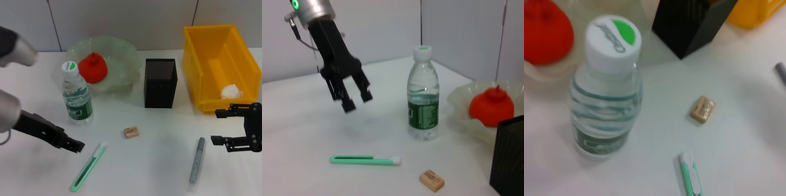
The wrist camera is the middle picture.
Q: Give me the width of the bottle at (423, 102), please.
Options: 29 mm | 58 mm
A: 58 mm
Q: If you measured straight from the bottle at (423, 102) to the knife at (364, 160) with a ruler, what would you get?
Options: 101 mm | 50 mm | 145 mm | 71 mm
A: 145 mm
Q: Work out how long the bottle at (423, 102) is.
Options: 180 mm | 57 mm | 83 mm | 122 mm
A: 180 mm
